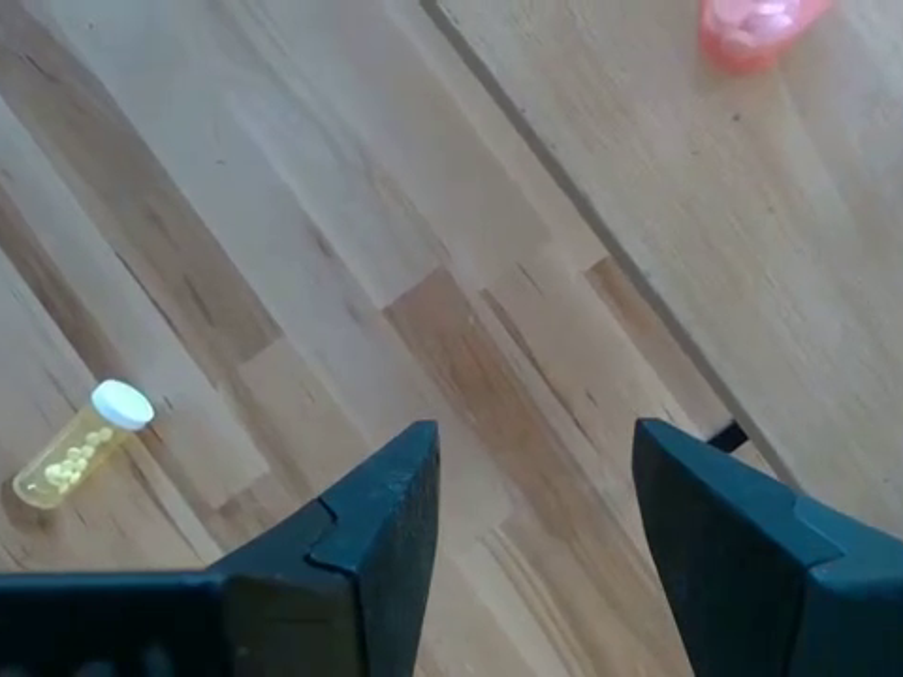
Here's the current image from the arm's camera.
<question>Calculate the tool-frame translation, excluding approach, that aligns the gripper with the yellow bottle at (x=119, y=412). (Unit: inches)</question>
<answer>left 7.0 inches, down 2.8 inches</answer>
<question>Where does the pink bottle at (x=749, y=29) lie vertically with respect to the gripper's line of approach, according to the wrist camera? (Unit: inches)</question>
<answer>up 2.9 inches</answer>
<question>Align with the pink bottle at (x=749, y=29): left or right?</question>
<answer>right</answer>
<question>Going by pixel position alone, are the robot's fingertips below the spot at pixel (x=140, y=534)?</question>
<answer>no</answer>
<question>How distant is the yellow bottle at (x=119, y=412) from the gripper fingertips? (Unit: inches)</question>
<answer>approx. 9.6 inches</answer>
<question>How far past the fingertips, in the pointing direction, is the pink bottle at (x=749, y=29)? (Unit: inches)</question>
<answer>approx. 2.7 inches</answer>
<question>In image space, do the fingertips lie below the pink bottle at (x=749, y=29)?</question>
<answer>yes</answer>
